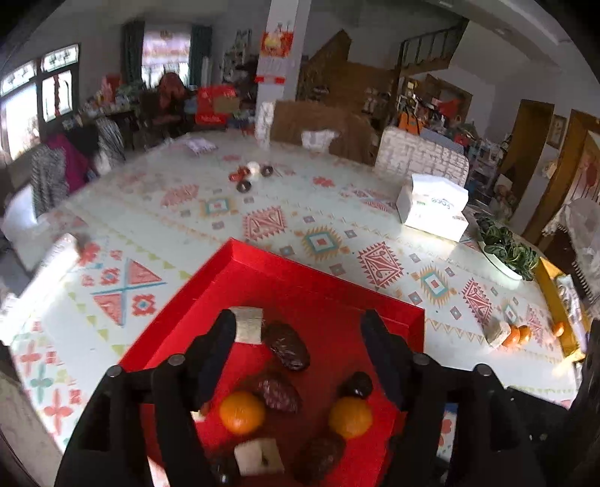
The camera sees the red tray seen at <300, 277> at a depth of 24.9cm.
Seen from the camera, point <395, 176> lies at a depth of 61.5cm.
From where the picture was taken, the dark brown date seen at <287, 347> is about 17.8cm away.
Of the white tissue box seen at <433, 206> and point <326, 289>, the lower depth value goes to point <326, 289>.
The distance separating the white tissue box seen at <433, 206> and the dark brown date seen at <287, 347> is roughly 35.7cm.
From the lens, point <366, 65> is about 293.4cm away.
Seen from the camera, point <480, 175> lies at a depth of 277.5cm.
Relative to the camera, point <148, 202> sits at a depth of 35.2cm.
